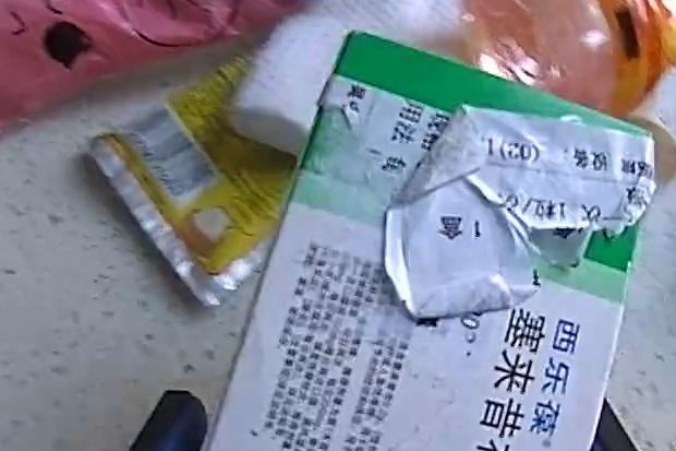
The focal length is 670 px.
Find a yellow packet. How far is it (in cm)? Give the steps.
Position in the image: (205, 190)
Opposite edges: (142, 228), (278, 151)
Size in pixels = √((278 − 142)² + (228 − 151)²) = 156 px
Actual size ≈ 4.5 cm
Depth = focal length × actual size ÷ size in pixels = 670 × 4.5 ÷ 156 = 19.3 cm
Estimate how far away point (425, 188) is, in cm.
9.8
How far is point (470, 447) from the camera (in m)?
0.09
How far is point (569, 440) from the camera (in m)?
0.09
